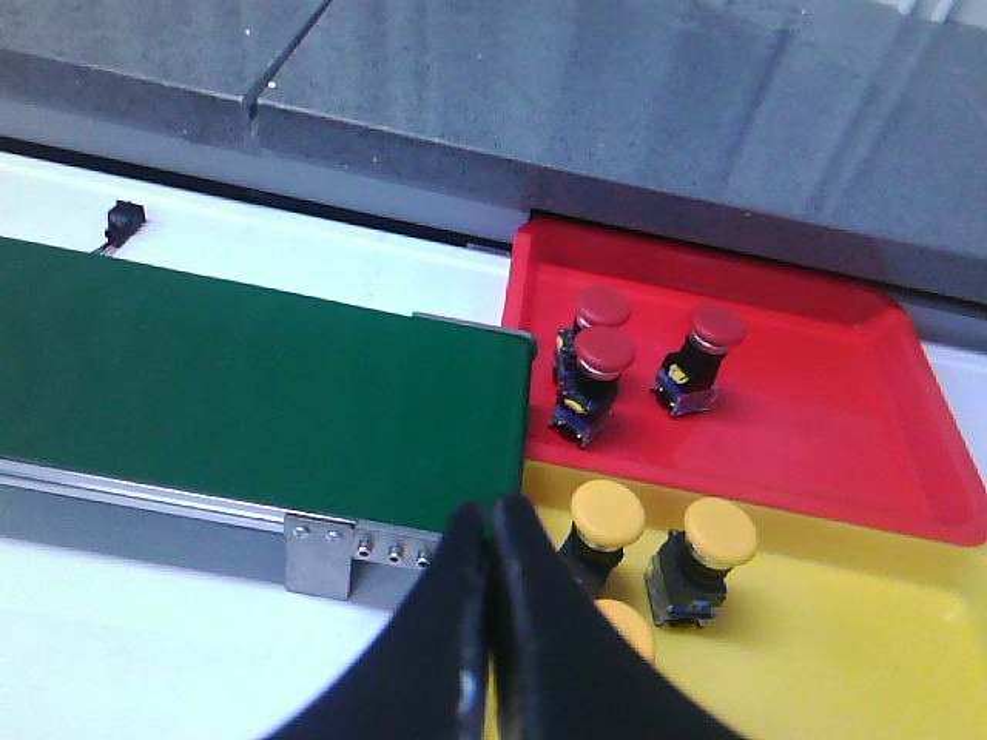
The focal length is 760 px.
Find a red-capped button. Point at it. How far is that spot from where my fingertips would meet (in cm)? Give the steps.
Where the fingertips would meet: at (508, 560), depth ≈ 11.7 cm
Red-capped button: at (602, 307), depth ≈ 49.1 cm
Forward = object depth - fingertip depth = 49.1 - 11.7 = 37.4 cm
Right of the fingertips ≈ 7.0 cm
Down from the fingertips ≈ -6.1 cm
Straight-line distance = √(forward² + right² + down²) = √(37.4² + 7.0² + (-6.1)²) = 38.5 cm
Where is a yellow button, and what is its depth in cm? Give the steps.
Pixel: (608, 512)
Edges: (591, 481), (624, 546)
Size in pixels = √((624 - 591)² + (546 - 481)²) = 73 px
Physical size ≈ 3.6 cm
Distance from the camera = focal length · physical size / size in pixels = 760 · 3.6 / 73 = 37.5 cm
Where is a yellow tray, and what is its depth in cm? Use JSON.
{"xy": [848, 632], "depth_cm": 43.7}
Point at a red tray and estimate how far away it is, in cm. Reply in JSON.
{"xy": [830, 424], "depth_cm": 55.8}
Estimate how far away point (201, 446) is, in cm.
37.2
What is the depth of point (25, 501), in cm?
41.3
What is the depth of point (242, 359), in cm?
41.6
